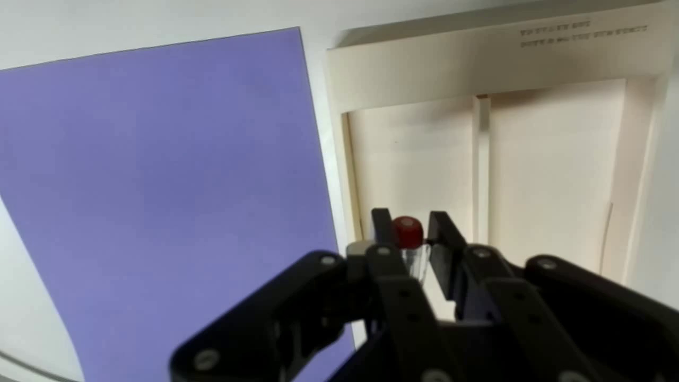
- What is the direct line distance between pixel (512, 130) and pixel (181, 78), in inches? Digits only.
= 8.8
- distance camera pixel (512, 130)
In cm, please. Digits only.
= 26.0
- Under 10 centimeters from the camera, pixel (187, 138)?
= no
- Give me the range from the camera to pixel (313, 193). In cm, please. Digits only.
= 28.7
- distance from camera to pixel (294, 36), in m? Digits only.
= 0.247
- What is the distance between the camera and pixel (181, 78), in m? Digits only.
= 0.261
